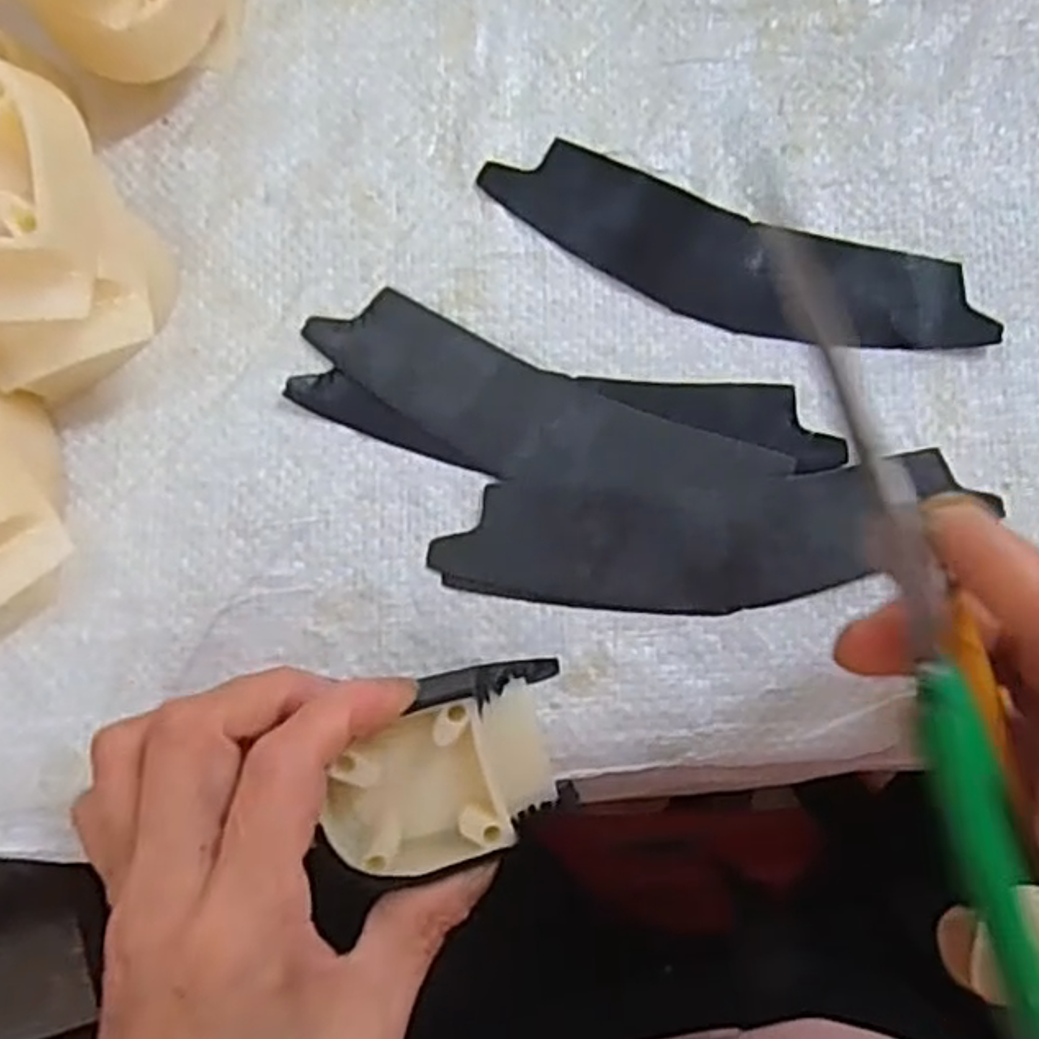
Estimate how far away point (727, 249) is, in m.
0.29
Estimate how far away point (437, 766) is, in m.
0.25
